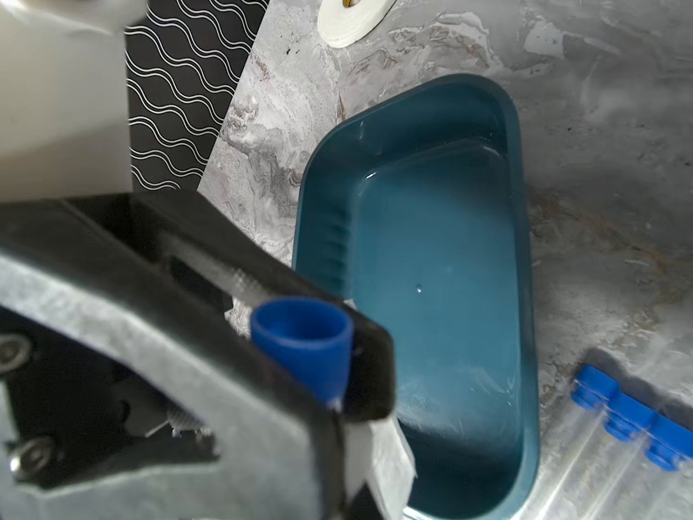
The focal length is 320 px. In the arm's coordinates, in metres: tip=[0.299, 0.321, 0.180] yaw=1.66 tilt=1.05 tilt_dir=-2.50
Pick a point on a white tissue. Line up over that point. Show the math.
White tissue: pixel (386, 461)
Where the gripper would land: (476, 406)
Gap right in the image ≈ 0.028 m, ignoring height (the point only appears left of the landing spot because of the viewpoint)
Gap up in the image ≈ -0.002 m
Image right, in the arm's axes = (cos(yaw), sin(yaw)) = (cos(1.66), sin(1.66)) = (-0.089, 0.996)
Image up, in the arm's axes = (-sin(yaw), cos(yaw)) = (-0.996, -0.089)
Move = gap right * image right + gap up * image up = 0.028 * (-0.089, 0.996) + (-0.002) * (-0.996, -0.089) = (-0.001, 0.028) m
New position = tip + move = (0.299, 0.321) + (-0.001, 0.028) = (0.298, 0.349) m
Length of the move = sqrt((-0.001)^2 + 0.028^2) = 0.028 m
Lined up already (within 0.02 m)? 0.028 >= 0.02, so no
